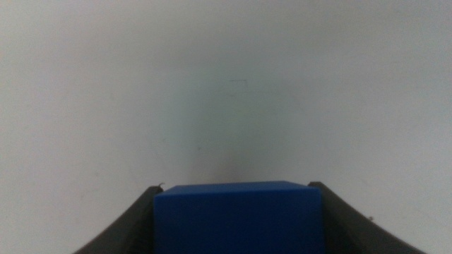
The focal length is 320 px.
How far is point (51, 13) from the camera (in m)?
0.281
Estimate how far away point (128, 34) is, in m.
0.283
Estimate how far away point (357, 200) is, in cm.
26.7
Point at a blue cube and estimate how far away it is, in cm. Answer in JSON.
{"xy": [244, 218], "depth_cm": 10.1}
